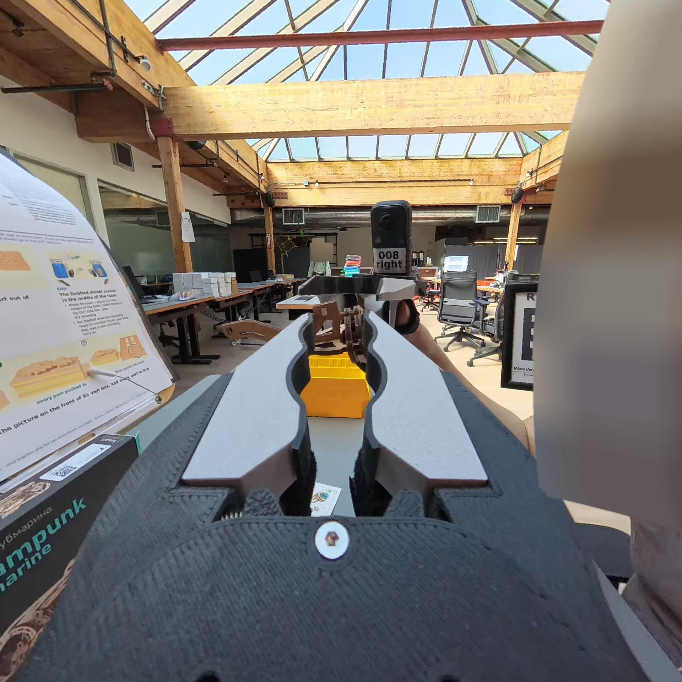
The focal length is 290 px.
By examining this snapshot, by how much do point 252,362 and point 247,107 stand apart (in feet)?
16.900

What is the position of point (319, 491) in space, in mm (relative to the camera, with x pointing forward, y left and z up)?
(436, 33, -230)

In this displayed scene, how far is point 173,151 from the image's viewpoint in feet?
13.580

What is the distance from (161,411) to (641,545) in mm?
834

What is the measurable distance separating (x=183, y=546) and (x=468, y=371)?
328.0 cm

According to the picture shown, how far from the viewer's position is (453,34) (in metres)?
3.586

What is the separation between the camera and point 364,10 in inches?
195.28

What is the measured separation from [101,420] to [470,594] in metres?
0.441

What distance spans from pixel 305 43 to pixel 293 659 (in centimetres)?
533.2

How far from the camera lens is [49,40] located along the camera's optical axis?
120.78 inches

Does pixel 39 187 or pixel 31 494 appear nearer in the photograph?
pixel 31 494

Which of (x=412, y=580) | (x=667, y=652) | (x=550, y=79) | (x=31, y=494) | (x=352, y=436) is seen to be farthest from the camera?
(x=550, y=79)

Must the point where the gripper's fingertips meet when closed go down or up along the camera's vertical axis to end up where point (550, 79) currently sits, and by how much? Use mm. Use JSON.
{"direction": "up", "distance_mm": 3319}

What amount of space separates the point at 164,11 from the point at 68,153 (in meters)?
2.262

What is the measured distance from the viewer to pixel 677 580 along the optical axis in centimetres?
26.9

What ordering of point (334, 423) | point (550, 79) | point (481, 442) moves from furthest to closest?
point (550, 79), point (334, 423), point (481, 442)

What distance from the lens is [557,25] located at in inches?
133.52

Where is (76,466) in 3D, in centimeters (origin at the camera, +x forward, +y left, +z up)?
(23.8, 22.0, -10.4)

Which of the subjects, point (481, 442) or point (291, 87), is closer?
point (481, 442)

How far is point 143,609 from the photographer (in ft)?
0.140

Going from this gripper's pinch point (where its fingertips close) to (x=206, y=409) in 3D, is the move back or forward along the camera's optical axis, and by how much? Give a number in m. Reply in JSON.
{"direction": "back", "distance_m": 0.071}

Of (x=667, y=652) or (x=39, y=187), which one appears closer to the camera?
(x=667, y=652)

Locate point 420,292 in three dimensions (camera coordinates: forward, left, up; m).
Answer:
(0.275, -0.077, 0.047)

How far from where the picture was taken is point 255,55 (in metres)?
4.875

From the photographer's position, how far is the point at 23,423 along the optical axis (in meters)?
0.284

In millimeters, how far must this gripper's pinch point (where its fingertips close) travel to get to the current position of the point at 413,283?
111

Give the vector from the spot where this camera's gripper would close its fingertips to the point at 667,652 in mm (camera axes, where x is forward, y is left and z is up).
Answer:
(112, -303, -302)
